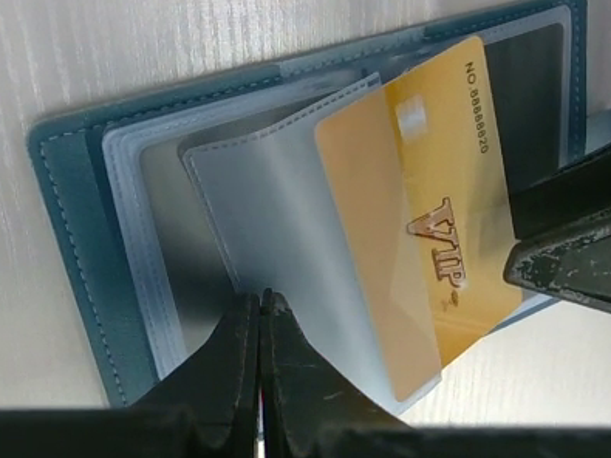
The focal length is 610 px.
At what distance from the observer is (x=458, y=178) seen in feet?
0.54

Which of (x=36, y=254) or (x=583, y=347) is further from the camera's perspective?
(x=583, y=347)

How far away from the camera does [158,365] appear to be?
148mm

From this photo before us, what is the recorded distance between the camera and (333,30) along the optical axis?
14.7cm

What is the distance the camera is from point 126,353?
0.14 m

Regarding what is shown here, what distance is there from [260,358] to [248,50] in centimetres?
7.3

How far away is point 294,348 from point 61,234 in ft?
0.20

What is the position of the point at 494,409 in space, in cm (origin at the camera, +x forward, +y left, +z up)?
(22.8, -6.9, -6.6)

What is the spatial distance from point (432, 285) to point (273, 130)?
0.07 meters

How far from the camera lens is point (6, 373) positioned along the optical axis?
0.13m

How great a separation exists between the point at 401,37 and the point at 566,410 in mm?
176

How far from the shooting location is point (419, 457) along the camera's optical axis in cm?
3.3

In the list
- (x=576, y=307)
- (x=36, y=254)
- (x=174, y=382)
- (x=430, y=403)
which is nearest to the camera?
(x=174, y=382)

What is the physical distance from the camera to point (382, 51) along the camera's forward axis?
0.15m

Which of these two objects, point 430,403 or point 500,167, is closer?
point 500,167

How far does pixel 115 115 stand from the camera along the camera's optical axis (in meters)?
0.13

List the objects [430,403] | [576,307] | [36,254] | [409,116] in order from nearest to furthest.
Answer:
1. [36,254]
2. [409,116]
3. [430,403]
4. [576,307]

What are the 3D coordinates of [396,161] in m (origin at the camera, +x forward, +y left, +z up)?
(0.153, -0.022, 0.017)

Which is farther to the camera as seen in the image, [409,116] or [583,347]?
[583,347]

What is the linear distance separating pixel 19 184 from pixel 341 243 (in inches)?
2.98

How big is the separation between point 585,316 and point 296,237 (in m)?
0.14

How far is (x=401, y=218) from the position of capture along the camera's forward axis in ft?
0.52

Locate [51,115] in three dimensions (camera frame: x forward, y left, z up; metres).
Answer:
(0.122, 0.053, 0.024)
